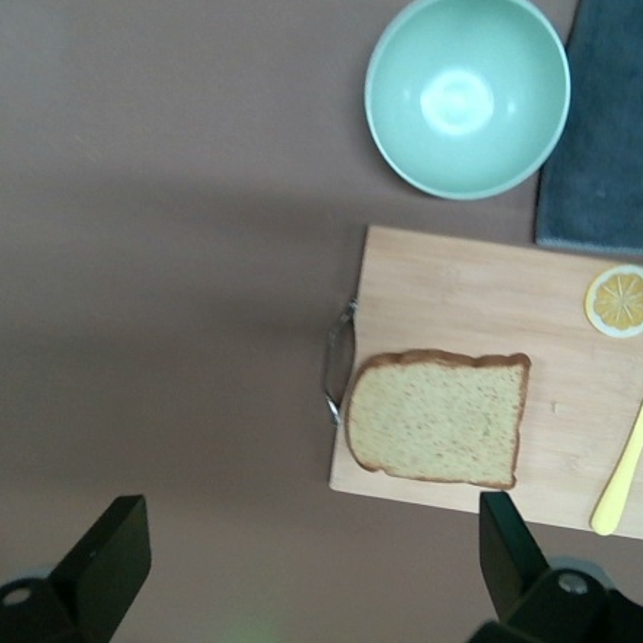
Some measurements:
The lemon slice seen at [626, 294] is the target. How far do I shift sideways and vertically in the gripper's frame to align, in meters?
To line the gripper up with the lemon slice seen at [626, 294] in its own frame, it should move 0.23 m to the right and 0.03 m up.
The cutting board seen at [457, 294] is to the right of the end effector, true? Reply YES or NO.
YES
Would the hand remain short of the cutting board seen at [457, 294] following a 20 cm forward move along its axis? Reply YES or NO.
YES
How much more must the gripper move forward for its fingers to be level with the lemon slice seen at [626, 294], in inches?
The lemon slice seen at [626, 294]: 11 in.
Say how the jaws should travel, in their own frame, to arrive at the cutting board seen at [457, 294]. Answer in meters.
Move 0.10 m to the right, 0.03 m up and 0.29 m forward.
